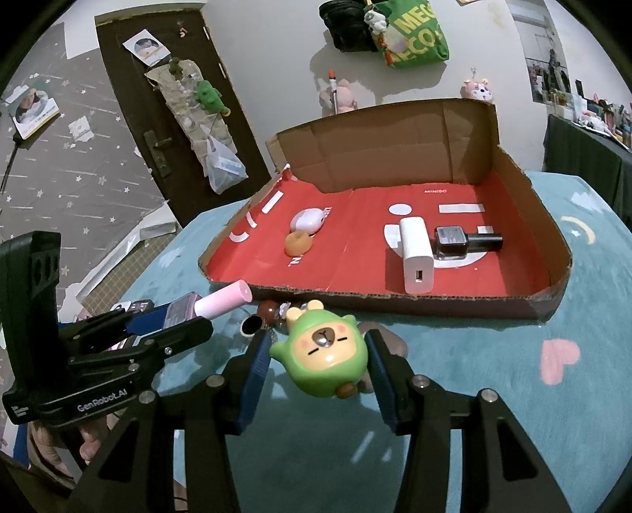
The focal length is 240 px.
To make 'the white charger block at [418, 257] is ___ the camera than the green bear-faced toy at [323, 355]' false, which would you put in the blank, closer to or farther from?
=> Closer to
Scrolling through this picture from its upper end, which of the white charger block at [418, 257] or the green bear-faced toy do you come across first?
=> The white charger block
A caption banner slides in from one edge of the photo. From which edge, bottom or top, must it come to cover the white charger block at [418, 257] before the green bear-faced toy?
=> Top
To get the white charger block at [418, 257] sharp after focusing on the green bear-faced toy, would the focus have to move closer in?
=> No
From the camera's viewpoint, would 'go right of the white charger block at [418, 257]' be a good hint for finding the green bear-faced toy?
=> No
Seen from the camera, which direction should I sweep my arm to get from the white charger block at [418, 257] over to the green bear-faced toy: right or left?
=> Left
